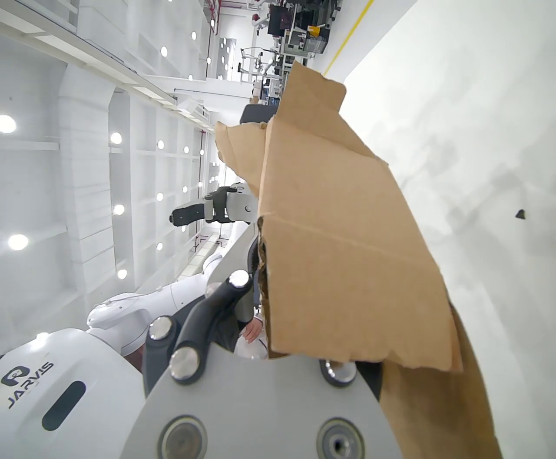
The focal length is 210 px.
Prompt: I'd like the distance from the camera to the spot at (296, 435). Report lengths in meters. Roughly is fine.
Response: About 0.04 m

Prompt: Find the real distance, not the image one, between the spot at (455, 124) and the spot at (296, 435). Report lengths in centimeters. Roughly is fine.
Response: About 30 cm

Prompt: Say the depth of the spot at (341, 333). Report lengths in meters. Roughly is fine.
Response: About 0.06 m

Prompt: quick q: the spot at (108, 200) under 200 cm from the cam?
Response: No

